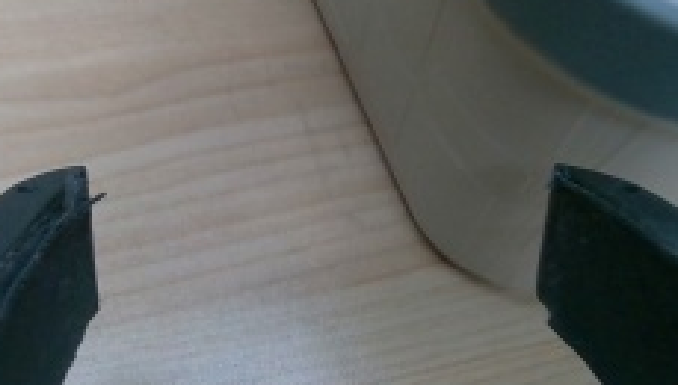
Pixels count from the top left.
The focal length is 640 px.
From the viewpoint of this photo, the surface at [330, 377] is 145 mm away.
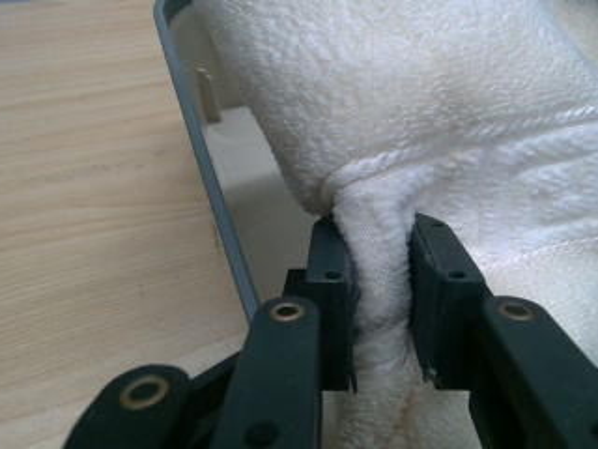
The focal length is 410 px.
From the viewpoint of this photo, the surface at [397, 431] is 91 mm away.
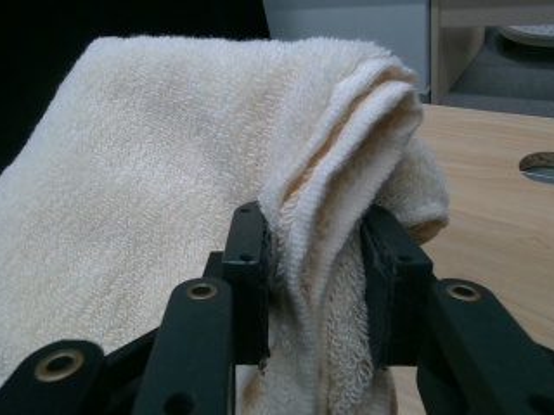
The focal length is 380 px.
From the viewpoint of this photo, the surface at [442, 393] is 65 mm away.
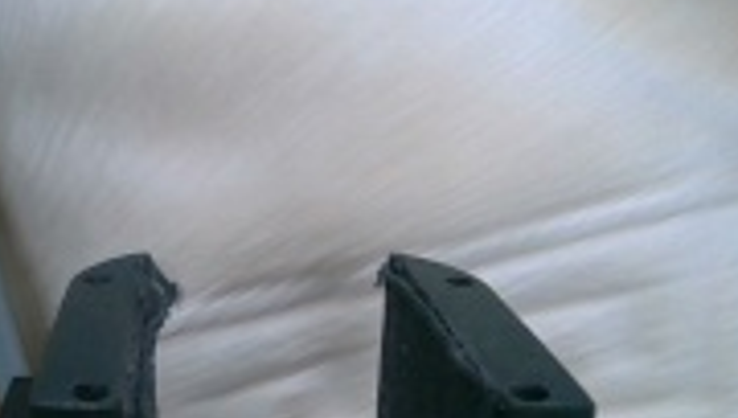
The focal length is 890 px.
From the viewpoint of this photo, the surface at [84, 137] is 175 mm away.
